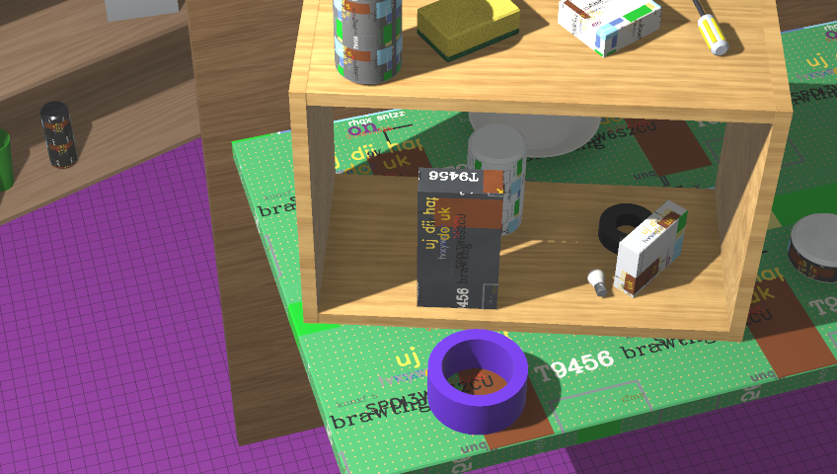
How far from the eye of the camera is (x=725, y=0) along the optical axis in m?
1.702

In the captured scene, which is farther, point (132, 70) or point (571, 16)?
point (132, 70)

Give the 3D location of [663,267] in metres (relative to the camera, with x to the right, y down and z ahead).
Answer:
(0.276, 0.034, 1.869)

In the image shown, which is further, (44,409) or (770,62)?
(44,409)

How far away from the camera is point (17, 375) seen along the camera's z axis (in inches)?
112.85

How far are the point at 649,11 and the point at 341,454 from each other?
1.799 feet

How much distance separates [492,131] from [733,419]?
114.1 cm

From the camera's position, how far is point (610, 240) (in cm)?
188.3

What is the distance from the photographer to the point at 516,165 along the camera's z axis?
1.833 m

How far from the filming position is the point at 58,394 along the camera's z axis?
2.838 m

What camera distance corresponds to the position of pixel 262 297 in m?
2.527

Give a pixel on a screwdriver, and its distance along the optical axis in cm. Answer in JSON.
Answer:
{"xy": [712, 32], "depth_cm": 163.7}

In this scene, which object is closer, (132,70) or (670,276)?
(670,276)

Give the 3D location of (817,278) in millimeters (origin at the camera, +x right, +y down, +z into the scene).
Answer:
(452, 47, 1877)

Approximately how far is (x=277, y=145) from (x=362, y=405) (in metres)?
0.422

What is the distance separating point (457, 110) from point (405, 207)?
354 mm

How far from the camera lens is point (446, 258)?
1.774 meters

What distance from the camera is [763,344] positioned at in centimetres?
181.8
